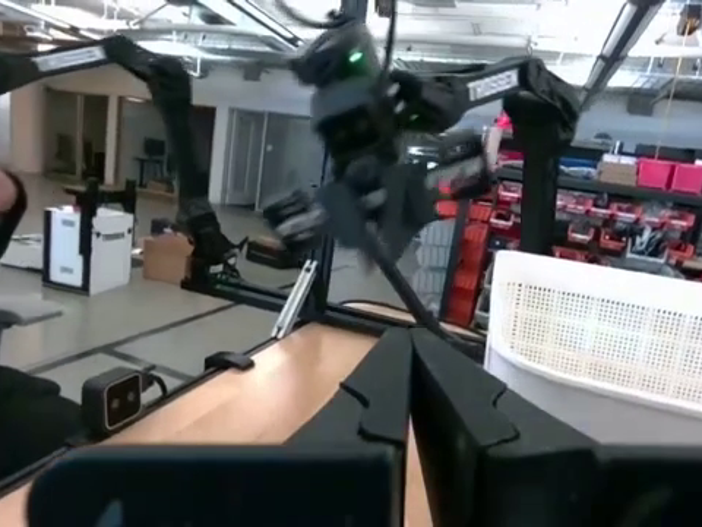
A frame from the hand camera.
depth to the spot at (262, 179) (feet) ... 14.9
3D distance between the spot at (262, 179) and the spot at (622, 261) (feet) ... 11.0
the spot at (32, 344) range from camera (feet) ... 7.4
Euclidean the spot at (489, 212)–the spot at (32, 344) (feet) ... 7.4
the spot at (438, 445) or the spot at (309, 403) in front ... spot at (438, 445)
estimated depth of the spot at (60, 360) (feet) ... 7.0
